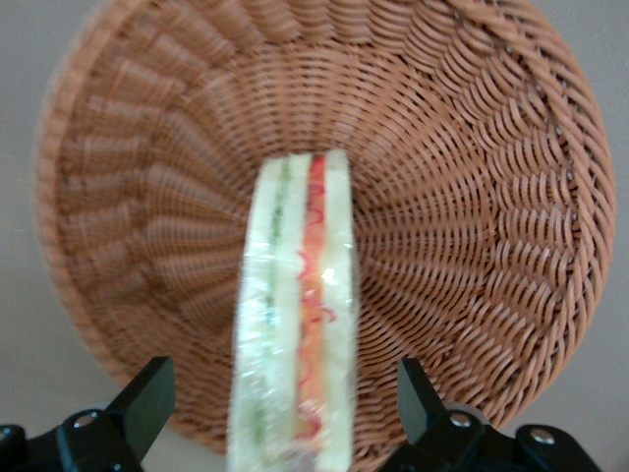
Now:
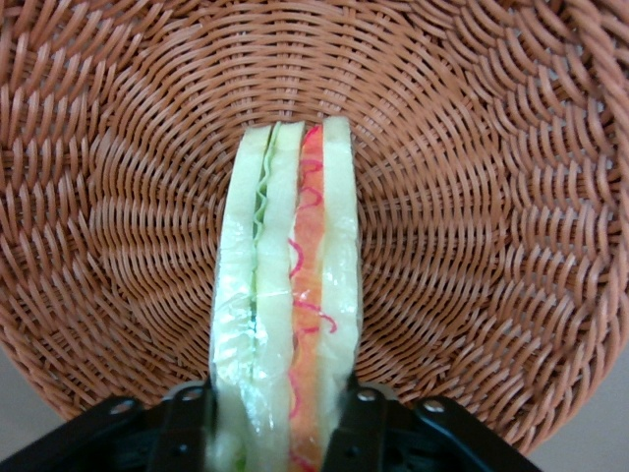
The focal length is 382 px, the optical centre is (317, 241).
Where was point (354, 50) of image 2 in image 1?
[358, 88]
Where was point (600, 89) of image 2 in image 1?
[555, 119]
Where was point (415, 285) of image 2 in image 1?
[419, 278]
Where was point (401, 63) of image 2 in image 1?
[398, 96]
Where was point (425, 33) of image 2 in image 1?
[417, 70]
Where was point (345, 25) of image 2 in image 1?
[350, 67]
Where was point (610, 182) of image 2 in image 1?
[570, 190]
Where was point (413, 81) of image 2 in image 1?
[409, 110]
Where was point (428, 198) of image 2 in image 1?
[427, 205]
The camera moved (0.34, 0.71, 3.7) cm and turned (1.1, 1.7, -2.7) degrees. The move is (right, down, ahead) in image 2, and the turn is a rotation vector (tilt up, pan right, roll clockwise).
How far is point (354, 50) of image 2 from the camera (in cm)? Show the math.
Same point in image 1: (358, 88)
Lens distortion: small
With the camera's turn undone = (358, 88) rotated by (-1.1, -1.7, 2.7) degrees = (353, 99)
Shift in y = 99 - 50 = 49 px
Pixels from centre = 99 - 241 = -142 px
Depth = (focal length * move down - pixels from centre * move ahead) / shift = (382 * 0.71 - (-142) * 3.7) / 49 = (271.22 - (-525.4)) / 49 = 796.62 / 49 = 16.3 cm
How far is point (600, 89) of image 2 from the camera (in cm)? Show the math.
Same point in image 1: (555, 119)
Lens distortion: small
With the camera's turn undone = (555, 119) rotated by (-1.1, -1.7, 2.7) degrees = (543, 140)
Shift in x = 543 - 600 = -57 px
Pixels from centre = 543 - 317 = 226 px
Depth = (focal length * move right - pixels from centre * move ahead) / shift = (382 * 0.34 - 226 * 3.7) / (-57) = (129.88 - 836.2) / (-57) = -706.32 / (-57) = 12.4 cm
